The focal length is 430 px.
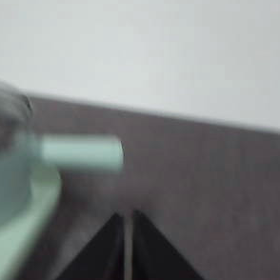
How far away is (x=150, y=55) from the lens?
73.2 cm

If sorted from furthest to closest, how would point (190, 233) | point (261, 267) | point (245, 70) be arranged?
point (245, 70)
point (190, 233)
point (261, 267)

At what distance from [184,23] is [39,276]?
0.470 m

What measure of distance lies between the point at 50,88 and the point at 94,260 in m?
0.723

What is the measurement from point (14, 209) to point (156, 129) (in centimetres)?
36.8

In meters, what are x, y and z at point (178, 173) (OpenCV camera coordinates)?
(0.052, 0.046, 0.589)

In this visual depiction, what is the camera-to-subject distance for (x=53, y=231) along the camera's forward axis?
45.3cm

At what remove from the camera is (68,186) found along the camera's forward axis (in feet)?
1.749

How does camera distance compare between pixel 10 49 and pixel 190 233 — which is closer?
pixel 190 233

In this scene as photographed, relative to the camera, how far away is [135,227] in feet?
0.369

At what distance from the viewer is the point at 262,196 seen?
56.2cm

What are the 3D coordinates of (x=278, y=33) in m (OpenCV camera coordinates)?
(0.219, -0.169, 0.685)

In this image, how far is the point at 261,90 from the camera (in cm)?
72.7

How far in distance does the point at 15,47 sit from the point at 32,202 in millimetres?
445

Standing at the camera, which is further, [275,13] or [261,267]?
[275,13]

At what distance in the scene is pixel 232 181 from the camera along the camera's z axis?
58.6 centimetres

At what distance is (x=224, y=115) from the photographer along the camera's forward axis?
757 millimetres

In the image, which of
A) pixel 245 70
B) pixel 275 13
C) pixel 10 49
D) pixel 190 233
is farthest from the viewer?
pixel 10 49

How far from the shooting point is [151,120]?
73.6 centimetres

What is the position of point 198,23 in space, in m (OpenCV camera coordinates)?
(0.095, -0.190, 0.697)

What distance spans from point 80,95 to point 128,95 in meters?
0.090

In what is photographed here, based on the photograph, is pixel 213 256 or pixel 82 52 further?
pixel 82 52

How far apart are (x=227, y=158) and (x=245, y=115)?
0.458 ft
